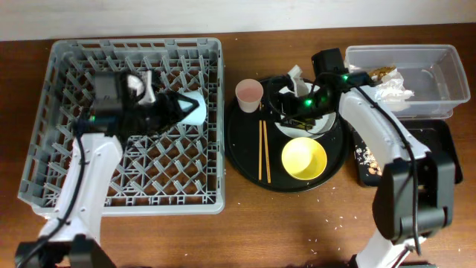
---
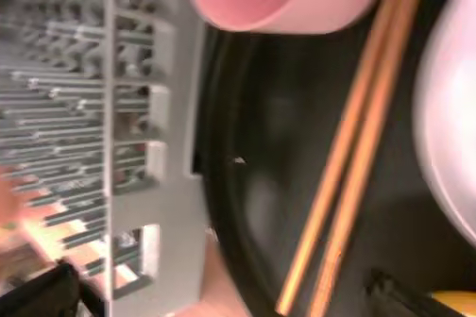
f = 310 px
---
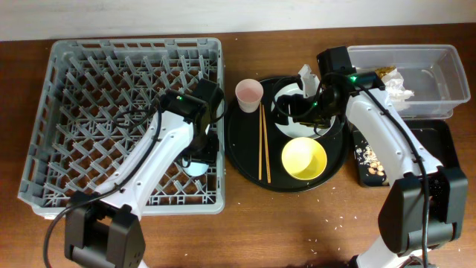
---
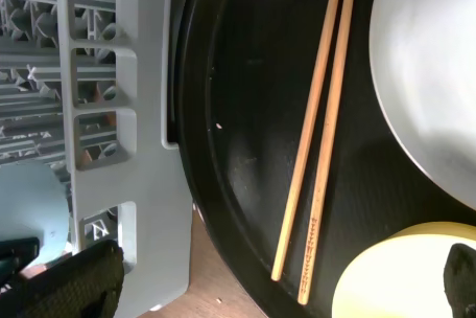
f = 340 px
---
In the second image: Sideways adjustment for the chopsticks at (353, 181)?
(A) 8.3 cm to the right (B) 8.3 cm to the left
(A) 8.3 cm to the right
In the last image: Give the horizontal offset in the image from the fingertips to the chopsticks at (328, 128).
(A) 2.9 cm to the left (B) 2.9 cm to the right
(B) 2.9 cm to the right
